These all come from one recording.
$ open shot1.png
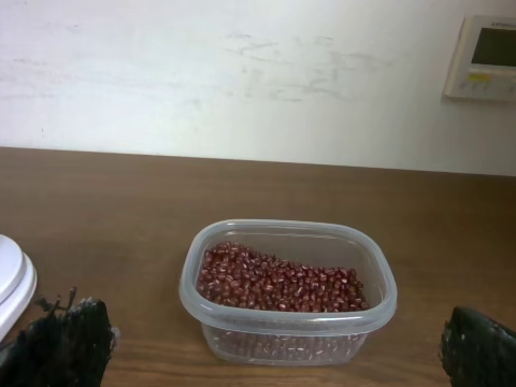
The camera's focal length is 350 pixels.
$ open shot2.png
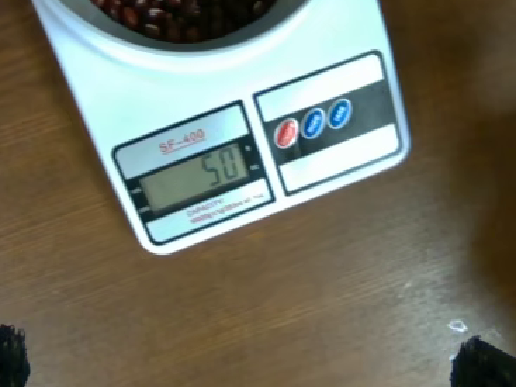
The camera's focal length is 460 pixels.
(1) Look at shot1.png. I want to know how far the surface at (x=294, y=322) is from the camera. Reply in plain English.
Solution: 9.1 inches, roughly.
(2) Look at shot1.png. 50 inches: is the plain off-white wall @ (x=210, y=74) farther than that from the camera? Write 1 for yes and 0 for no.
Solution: 0
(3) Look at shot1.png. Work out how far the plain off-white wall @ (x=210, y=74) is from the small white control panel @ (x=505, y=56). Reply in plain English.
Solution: About 19.0 inches, straight-line.
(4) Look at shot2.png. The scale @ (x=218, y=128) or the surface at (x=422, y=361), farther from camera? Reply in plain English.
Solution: The surface at (x=422, y=361) is the more distant one.
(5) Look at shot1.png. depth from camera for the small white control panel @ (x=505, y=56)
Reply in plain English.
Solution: Looks like 21.1 inches.
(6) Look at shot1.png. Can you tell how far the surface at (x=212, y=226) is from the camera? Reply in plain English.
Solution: Approximately 12.3 inches.
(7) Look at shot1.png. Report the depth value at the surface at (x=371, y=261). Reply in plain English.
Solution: Close to 11.5 inches.
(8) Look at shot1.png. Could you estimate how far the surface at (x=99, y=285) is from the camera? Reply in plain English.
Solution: Its depth is about 13.8 inches.
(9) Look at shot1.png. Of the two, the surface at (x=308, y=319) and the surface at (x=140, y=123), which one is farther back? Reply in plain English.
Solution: the surface at (x=140, y=123)
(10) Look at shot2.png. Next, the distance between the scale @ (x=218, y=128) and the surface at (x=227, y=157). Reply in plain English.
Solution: Estimated: 0.6 inches.
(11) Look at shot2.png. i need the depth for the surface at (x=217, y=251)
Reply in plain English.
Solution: 10.1 inches.
